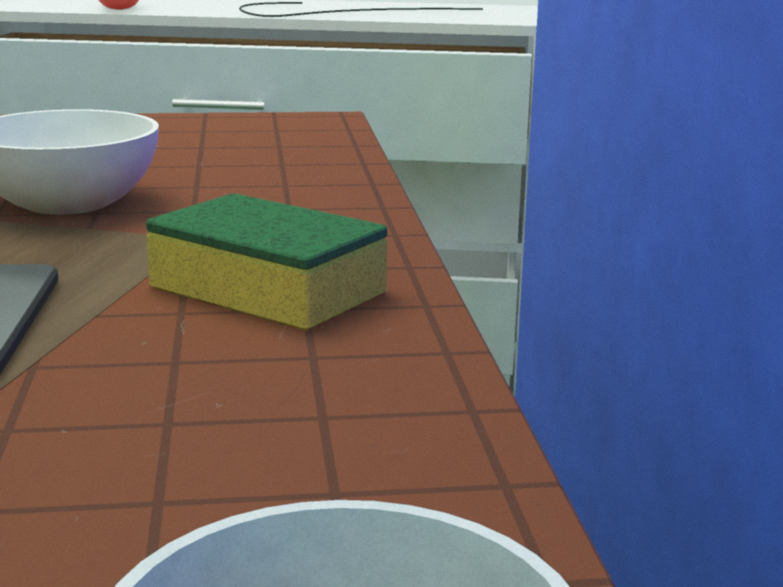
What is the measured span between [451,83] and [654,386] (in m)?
0.806

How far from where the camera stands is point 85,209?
707mm

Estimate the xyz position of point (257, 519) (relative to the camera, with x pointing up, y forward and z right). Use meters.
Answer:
(-0.044, 0.225, -0.026)

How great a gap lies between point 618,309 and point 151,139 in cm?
35.2

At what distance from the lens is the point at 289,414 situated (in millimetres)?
454

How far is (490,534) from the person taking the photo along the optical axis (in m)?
0.221

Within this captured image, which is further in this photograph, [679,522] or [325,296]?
[679,522]

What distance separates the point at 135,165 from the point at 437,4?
1260 mm

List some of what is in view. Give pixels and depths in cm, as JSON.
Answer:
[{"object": "bowl", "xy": [72, 167], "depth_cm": 67.1}]

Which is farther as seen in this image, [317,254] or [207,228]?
[207,228]

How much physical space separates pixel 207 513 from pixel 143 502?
0.023m

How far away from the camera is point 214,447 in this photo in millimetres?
427

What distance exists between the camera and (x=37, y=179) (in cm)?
67.2

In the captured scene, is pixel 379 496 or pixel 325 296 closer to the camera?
pixel 379 496

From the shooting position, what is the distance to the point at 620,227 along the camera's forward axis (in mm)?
826

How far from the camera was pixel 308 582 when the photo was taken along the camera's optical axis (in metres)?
0.234

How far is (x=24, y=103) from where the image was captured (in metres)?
1.553

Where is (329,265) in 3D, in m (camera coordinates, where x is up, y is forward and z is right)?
(0.013, 0.539, -0.029)
